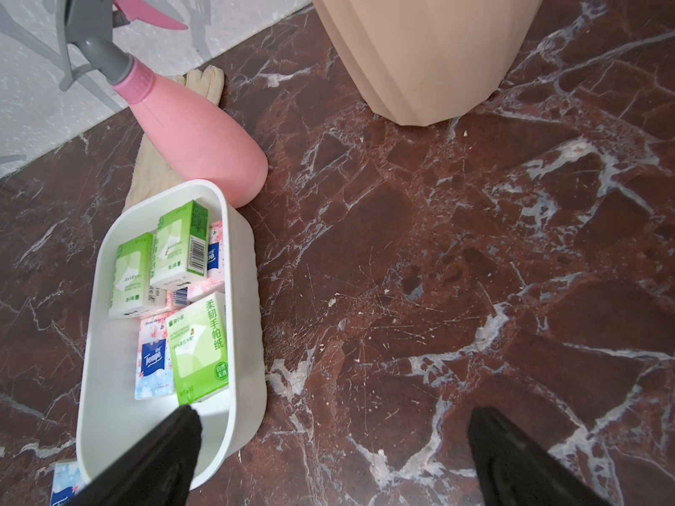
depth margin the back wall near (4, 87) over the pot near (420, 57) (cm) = 25.3
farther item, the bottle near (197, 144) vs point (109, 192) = point (109, 192)
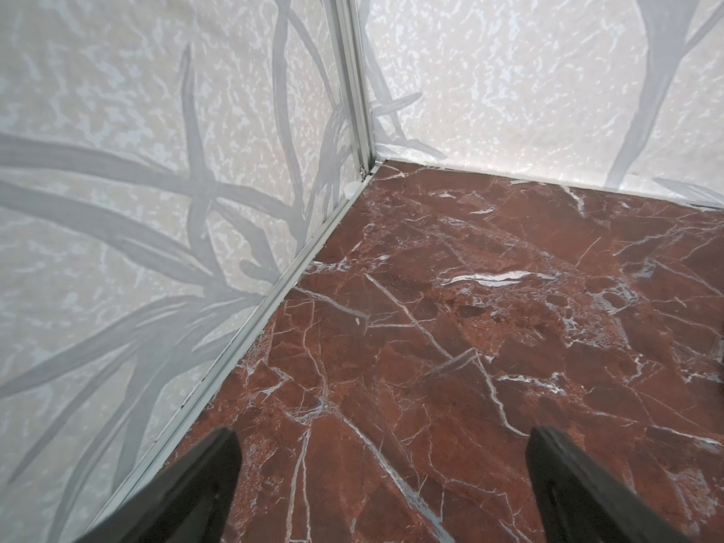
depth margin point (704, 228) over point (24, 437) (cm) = 7.6
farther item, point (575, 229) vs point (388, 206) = point (388, 206)
